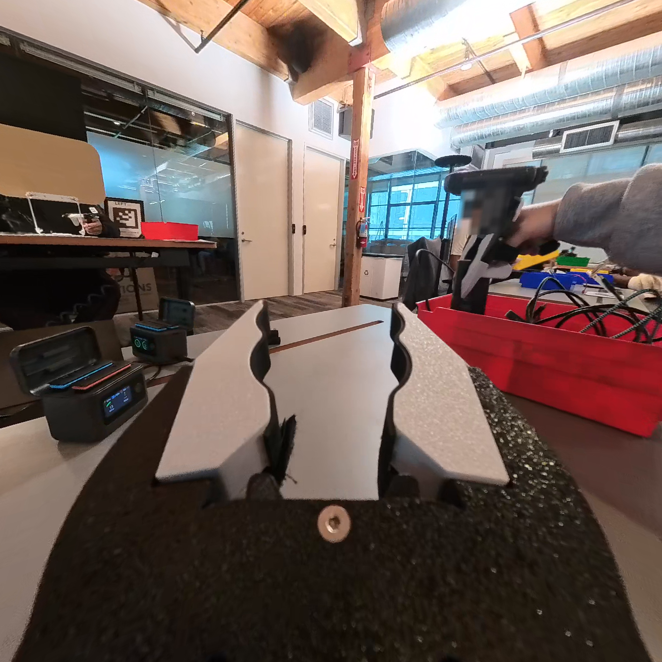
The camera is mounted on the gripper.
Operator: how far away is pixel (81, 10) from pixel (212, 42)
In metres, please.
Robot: 1.23
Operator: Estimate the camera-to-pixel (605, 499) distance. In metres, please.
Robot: 0.22
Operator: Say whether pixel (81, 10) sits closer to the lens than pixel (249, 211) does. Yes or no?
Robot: yes
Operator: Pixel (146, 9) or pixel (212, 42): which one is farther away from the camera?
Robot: pixel (212, 42)
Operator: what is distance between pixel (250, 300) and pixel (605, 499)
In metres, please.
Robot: 4.42
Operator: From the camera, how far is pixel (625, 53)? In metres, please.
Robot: 2.97
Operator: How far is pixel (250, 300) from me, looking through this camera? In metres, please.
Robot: 4.34
